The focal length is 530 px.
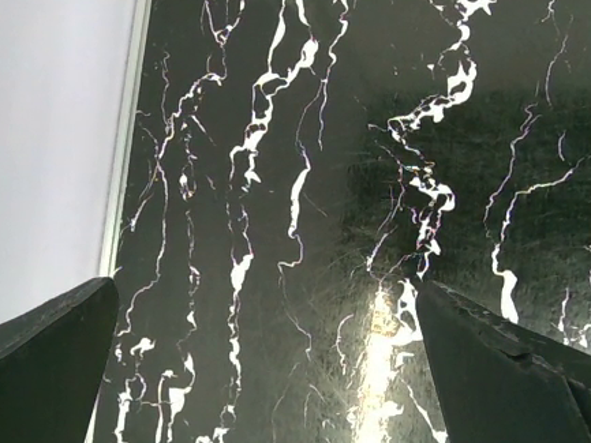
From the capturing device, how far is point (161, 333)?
0.402 metres

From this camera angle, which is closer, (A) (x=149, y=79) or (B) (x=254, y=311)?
(B) (x=254, y=311)

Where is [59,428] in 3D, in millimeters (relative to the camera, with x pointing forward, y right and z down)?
(110, -50, 44)

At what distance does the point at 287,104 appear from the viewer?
0.379 m

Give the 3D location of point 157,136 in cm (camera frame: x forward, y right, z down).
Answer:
(41.5, -10.9, -6.6)

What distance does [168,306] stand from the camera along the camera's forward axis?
15.83 inches

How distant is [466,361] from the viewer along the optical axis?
11.7 centimetres

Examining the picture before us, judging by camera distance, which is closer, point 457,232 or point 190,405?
point 457,232

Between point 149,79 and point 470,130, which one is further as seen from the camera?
point 149,79

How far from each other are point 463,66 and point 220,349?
0.832 ft

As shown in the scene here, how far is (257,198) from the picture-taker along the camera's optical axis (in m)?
0.382

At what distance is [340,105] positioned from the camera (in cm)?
36.5

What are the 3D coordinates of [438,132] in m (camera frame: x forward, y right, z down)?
(0.342, 0.091, -0.056)

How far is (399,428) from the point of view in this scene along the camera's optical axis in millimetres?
338

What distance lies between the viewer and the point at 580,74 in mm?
316

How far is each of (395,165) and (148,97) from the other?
205 mm

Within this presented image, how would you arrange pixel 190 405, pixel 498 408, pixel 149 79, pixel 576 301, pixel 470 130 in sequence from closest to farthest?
pixel 498 408
pixel 576 301
pixel 470 130
pixel 190 405
pixel 149 79

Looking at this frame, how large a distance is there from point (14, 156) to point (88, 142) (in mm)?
68

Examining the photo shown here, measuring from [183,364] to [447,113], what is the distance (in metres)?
0.257

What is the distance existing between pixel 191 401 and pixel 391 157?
227mm

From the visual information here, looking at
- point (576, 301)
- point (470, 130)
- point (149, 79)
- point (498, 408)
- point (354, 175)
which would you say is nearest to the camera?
point (498, 408)

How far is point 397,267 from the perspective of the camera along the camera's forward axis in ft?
1.132

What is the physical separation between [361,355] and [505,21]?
22.9cm
